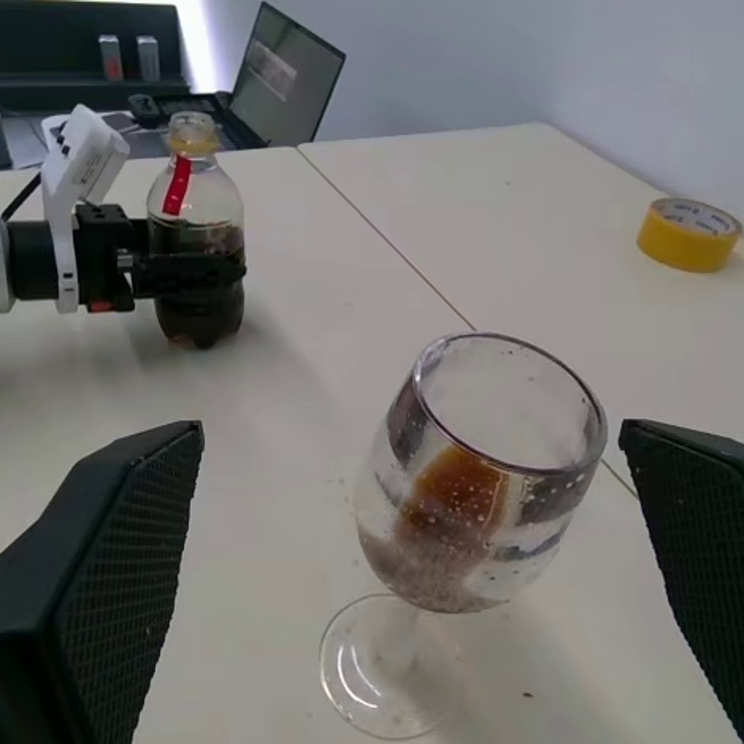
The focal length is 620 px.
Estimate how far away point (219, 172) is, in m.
0.39
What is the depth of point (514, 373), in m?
0.18
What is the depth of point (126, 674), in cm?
6.9
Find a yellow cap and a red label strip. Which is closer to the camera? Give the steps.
Yellow cap: pixel (686, 233), depth ≈ 56.7 cm
Red label strip: pixel (183, 167), depth ≈ 36.9 cm
Compare the depths: 36.9 < 56.7
Closer to the camera: red label strip
